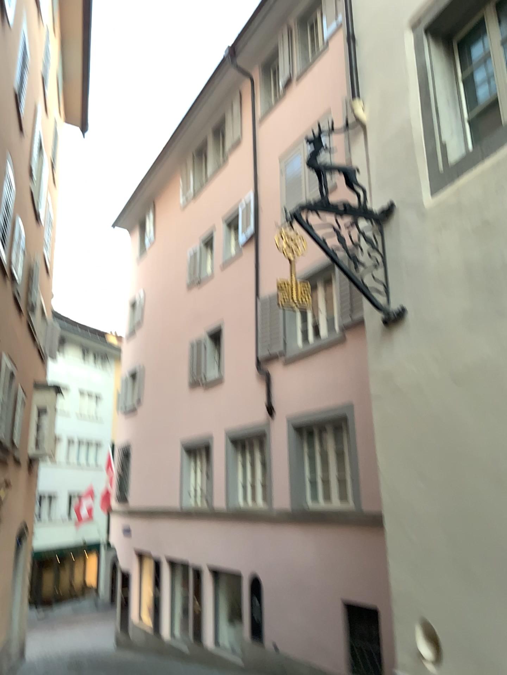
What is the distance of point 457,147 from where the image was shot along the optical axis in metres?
4.09

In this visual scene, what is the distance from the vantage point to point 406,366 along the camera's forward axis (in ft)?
13.9

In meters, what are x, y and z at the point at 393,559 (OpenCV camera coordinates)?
(1.04, 1.68, 4.24)

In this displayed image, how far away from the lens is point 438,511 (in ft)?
12.5

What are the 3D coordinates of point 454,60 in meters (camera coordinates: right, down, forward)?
(1.51, -2.09, 4.28)

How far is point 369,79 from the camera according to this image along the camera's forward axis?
193 inches

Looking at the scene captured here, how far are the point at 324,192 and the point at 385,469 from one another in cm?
231

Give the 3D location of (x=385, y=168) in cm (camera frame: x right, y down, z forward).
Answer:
(108, -138, 466)

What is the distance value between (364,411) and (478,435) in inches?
52.4

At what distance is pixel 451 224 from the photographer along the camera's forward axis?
3.88m

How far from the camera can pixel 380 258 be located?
4633 millimetres

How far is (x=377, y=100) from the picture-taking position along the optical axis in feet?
15.8

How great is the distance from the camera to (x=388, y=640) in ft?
14.2

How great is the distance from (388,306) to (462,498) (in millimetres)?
1573

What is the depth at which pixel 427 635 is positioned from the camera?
381 centimetres
